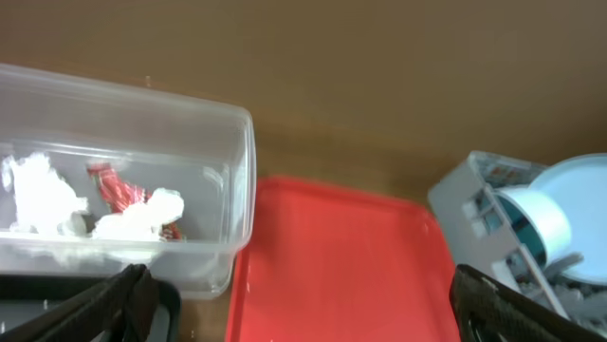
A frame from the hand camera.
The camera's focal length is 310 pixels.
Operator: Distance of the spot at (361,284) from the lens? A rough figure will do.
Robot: The depth is 38 cm.
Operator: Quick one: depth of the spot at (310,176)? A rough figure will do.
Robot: It's 48 cm away.
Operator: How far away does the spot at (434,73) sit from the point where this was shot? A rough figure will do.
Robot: I'd estimate 52 cm.
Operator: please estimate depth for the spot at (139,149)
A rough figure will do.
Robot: Close to 39 cm.
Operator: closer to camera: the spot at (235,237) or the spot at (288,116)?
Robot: It looks like the spot at (235,237) is nearer.
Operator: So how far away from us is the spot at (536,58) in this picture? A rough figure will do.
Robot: 51 cm or so.
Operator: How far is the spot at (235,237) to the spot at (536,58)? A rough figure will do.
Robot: 56 cm or so.
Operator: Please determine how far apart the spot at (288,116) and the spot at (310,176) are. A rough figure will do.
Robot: They're about 15 cm apart.
